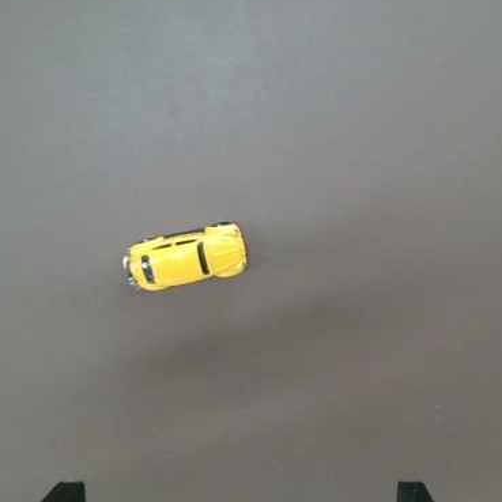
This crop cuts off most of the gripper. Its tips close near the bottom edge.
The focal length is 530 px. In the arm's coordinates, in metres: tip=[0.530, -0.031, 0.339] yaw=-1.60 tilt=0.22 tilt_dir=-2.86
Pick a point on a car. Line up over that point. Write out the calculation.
Car: at (187, 255)
Where the gripper would land: (238, 253)
Gap right in the picture: about -0.045 m
Gap up in the picture: about 0.002 m
Picture right, in the arm's axes = (cos(yaw), sin(yaw)) = (cos(-1.60), sin(-1.60)) = (-0.029, -1.000)
Picture up, in the arm's axes = (-sin(yaw), cos(yaw)) = (1.000, -0.029)
Move = gap right * picture right + gap up * picture up = -0.045 * (-0.029, -1.000) + 0.002 * (1.000, -0.029) = (0.003, 0.045) m
Target = tip + move = (0.530, -0.031) + (0.003, 0.045) = (0.533, 0.014) m
Distance to move = sqrt(0.003^2 + 0.045^2) = 0.045 m
Lined up to begin with (within 0.02 m)? 0.045 >= 0.02, so no
